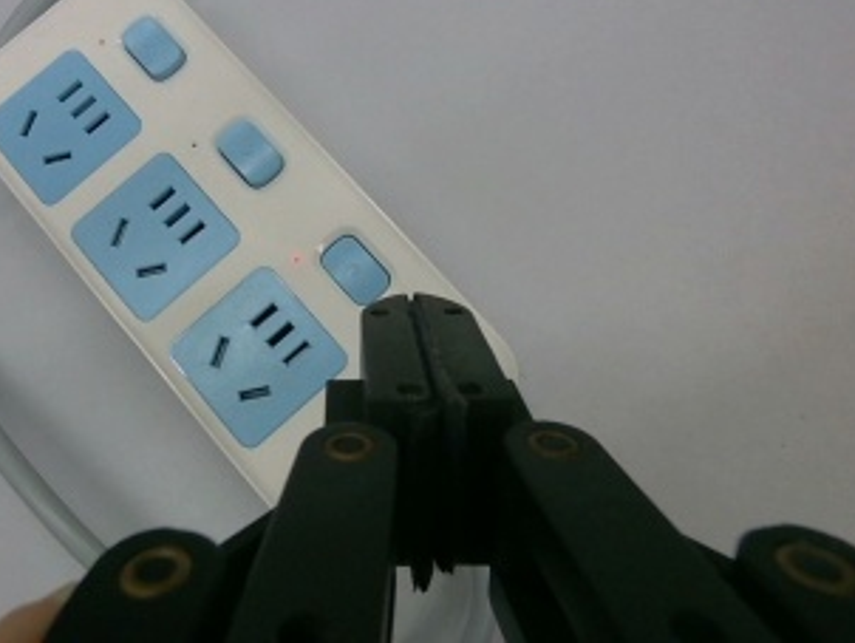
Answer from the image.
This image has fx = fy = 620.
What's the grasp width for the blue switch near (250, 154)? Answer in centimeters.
1.2 centimetres
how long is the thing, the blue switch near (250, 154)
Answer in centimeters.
1.9 centimetres
